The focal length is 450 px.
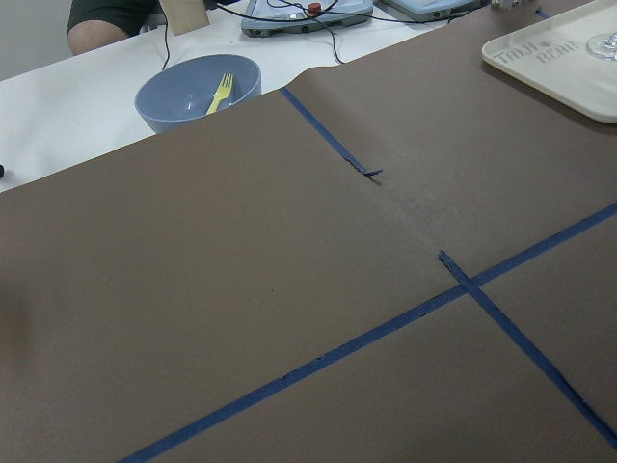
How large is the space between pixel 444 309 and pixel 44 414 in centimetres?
32.1

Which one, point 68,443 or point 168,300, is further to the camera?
point 168,300

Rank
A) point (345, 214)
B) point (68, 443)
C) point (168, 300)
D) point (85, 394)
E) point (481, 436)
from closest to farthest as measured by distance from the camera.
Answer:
point (481, 436) → point (68, 443) → point (85, 394) → point (168, 300) → point (345, 214)

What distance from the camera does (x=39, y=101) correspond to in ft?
3.089

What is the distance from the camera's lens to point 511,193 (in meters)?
0.424

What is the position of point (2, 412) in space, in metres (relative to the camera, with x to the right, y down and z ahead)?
(-0.242, 0.141, 0.351)

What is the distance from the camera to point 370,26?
93.8 centimetres

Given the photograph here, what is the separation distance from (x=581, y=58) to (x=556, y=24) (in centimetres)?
9.0

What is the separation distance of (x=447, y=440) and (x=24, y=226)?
1.592 feet

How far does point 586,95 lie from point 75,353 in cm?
58.8

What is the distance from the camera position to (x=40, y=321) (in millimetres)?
407

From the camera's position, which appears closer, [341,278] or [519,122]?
[341,278]

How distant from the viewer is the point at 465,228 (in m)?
0.405

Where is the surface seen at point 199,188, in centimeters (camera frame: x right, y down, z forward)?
(-12.3, -5.1, 50.2)

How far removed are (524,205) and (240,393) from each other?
11.74 inches

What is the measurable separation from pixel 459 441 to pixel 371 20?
2.939 ft

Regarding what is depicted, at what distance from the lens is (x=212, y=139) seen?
56.4cm

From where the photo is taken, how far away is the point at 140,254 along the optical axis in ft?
1.463

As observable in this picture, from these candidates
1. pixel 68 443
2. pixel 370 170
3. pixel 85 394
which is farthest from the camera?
pixel 370 170

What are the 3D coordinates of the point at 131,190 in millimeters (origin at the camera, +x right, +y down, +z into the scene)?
(-205, -50, 518)

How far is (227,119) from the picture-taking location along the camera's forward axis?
590 millimetres

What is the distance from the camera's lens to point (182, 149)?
559mm

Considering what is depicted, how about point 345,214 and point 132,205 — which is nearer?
point 345,214
